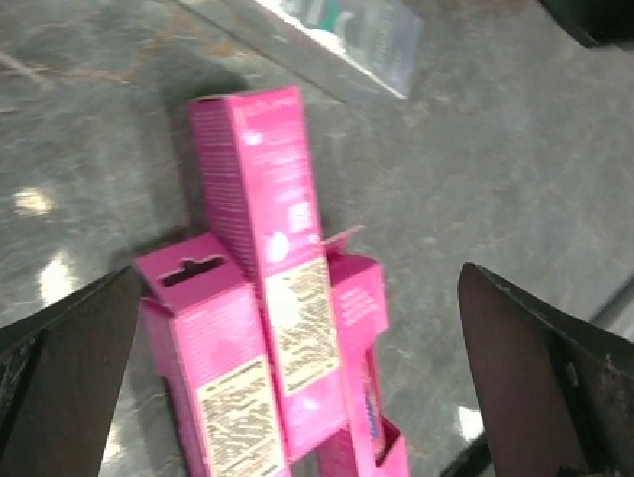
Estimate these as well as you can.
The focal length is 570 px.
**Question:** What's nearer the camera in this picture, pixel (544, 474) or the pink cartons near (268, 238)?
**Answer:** Comparing how far pixel (544, 474) and the pink cartons near (268, 238) are from the camera, the nearer is pixel (544, 474).

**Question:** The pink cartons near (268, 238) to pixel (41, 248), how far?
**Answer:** The pink cartons near (268, 238) and pixel (41, 248) sit about 8.4 cm from each other.

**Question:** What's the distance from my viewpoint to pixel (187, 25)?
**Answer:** Pixel (187, 25) has a depth from the camera of 23.1 cm.

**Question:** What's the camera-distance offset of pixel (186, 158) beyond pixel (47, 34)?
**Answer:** The range offset of pixel (186, 158) beyond pixel (47, 34) is 4.4 cm.

